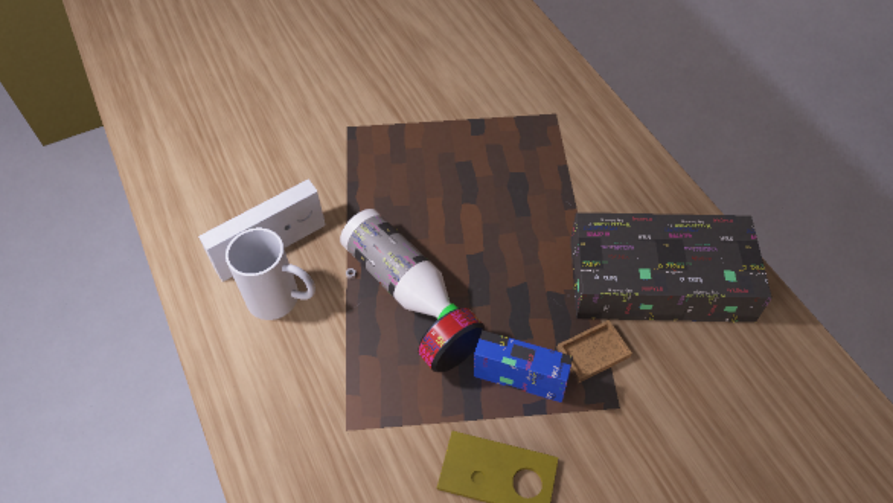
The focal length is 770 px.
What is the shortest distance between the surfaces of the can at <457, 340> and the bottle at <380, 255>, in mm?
about 7 millimeters

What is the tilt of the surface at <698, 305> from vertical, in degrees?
about 0°

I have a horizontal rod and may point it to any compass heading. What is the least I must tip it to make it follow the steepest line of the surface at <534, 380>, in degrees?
about 89°

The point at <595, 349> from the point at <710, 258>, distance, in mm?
about 193 millimeters

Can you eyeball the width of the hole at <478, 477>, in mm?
about 16 millimeters

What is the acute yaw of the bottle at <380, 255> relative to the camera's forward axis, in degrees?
about 41°

